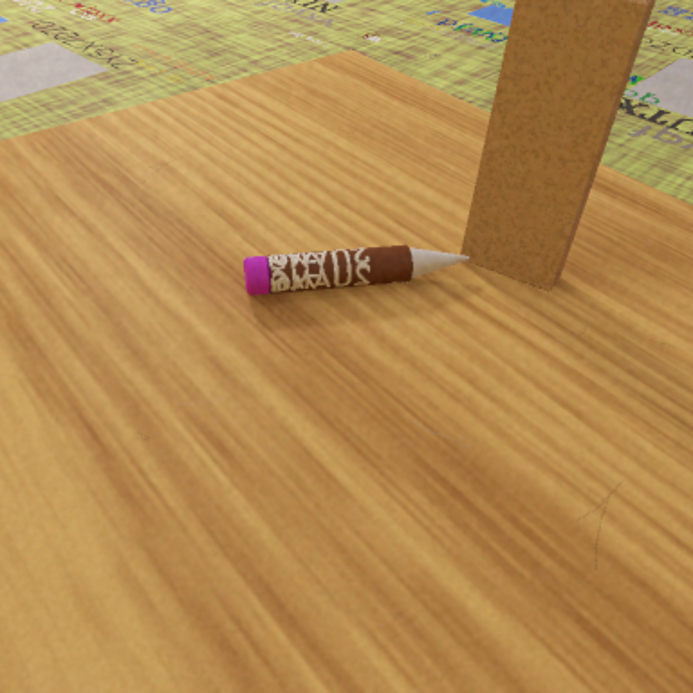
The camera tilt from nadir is 48 degrees.
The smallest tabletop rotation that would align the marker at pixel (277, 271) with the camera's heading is 74 degrees.
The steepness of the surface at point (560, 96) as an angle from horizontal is 90 degrees.
